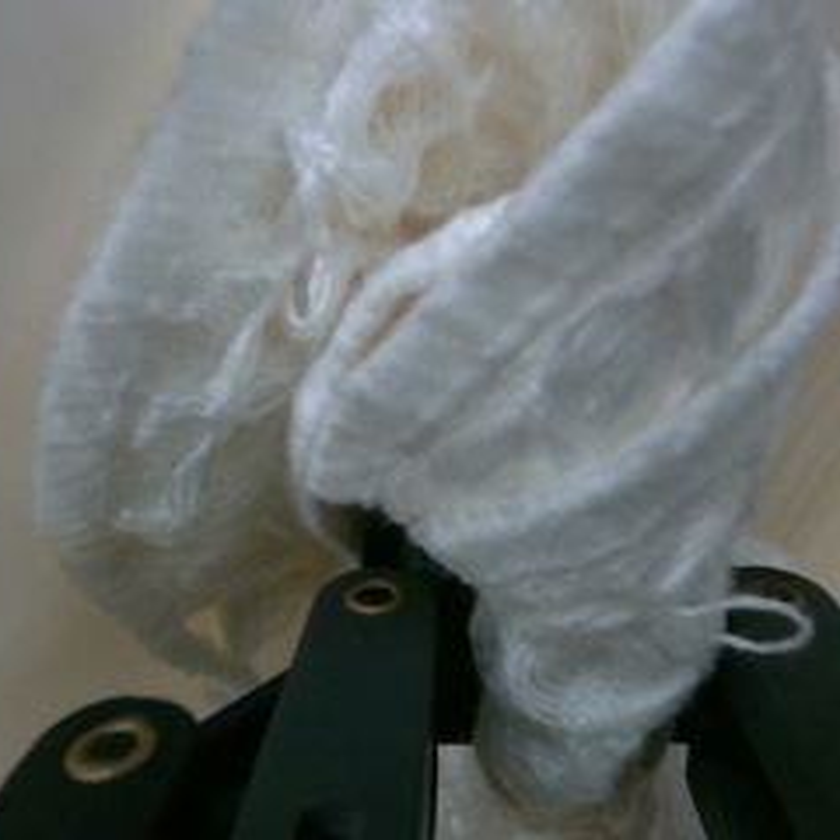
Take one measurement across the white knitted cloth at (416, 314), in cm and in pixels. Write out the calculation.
Real size ≈ 6.4 cm
Endpoints: (119, 211), (767, 436)
Size in pixels = √((767 − 119)² + (436 − 211)²) = 686 px
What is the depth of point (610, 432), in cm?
6.3
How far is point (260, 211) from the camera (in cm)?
7.5
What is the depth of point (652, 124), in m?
0.053
